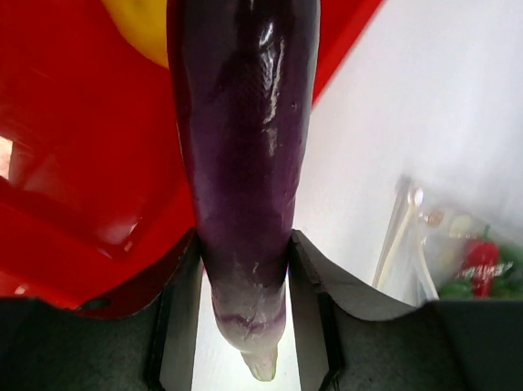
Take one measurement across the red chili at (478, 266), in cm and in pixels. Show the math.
Real span: about 5.8 cm
Opposite edges: (473, 292), (485, 241)
Span in the image = sqrt((485 - 473)^2 + (292 - 241)^2) = 52 px
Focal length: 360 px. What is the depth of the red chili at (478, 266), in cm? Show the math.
Distance from the camera = focal length * real span / span in the image = 360 * 5.8 / 52 = 40.2 cm
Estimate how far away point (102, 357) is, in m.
0.05
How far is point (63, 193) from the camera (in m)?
0.23
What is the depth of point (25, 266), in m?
0.18
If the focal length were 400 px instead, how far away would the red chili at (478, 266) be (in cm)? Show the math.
Distance from the camera = focal length * real span / span in the image = 400 * 5.8 / 52 = 44.6 cm
